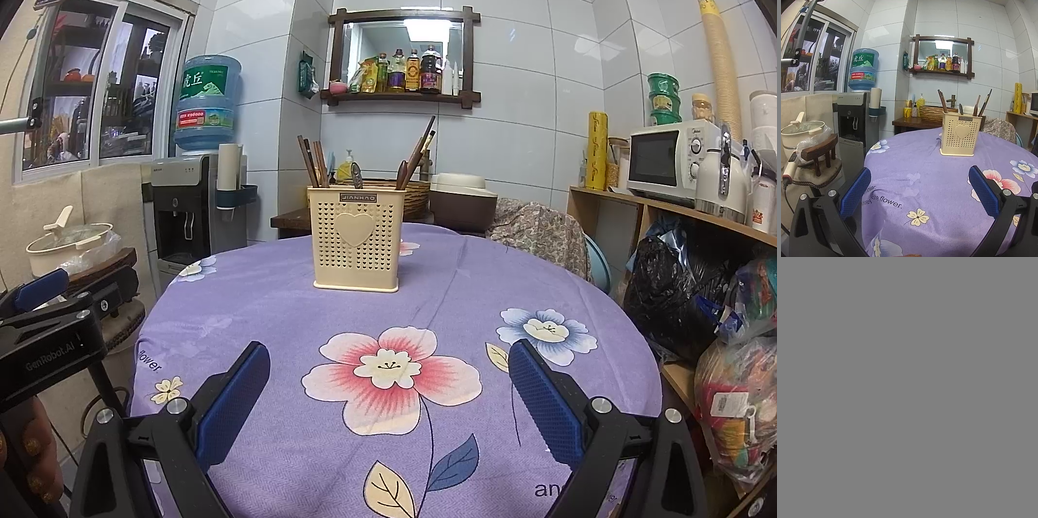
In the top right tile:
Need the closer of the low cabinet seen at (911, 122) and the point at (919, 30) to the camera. low cabinet seen at (911, 122)
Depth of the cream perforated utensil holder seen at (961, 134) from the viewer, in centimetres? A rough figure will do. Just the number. 40
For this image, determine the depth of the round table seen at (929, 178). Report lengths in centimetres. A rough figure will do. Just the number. 29
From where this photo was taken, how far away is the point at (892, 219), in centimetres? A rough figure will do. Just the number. 17
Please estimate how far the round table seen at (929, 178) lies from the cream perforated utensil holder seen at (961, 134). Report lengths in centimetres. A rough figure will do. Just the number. 20
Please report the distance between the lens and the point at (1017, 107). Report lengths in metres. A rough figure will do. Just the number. 0.94
